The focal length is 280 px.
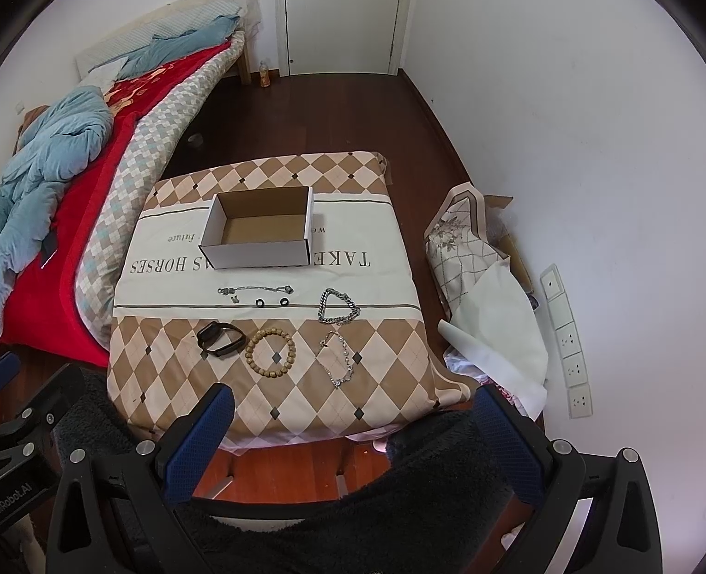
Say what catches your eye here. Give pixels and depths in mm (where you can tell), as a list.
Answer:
- thick silver chain (338, 307)
- black band (219, 338)
- wooden bead bracelet (269, 353)
- empty white cardboard box (259, 233): 505 mm
- diamond-patterned cloth (171, 387): 368 mm
- thin silver chain (247, 288)

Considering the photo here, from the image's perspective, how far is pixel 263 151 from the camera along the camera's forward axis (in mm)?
1283

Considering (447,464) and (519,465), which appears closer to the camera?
(519,465)

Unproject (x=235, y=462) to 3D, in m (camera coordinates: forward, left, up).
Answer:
(0.677, 0.353, -0.516)

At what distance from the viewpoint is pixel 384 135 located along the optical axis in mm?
1394

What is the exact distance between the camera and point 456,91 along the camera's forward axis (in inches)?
43.45

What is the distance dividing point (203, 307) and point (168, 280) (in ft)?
0.347

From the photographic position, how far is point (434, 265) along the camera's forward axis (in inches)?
32.50

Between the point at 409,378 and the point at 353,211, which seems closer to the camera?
the point at 409,378

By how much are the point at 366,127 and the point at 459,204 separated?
0.947 m

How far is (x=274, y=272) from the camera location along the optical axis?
470 millimetres

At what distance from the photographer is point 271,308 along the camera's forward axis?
440mm

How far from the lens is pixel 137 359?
0.380 meters

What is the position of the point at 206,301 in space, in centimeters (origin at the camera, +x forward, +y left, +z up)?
(43.8, 24.8, -2.2)

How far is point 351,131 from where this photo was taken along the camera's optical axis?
1396 millimetres

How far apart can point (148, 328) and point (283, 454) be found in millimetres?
535

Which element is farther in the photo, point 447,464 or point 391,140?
point 391,140

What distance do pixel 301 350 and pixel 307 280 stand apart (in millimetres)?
117
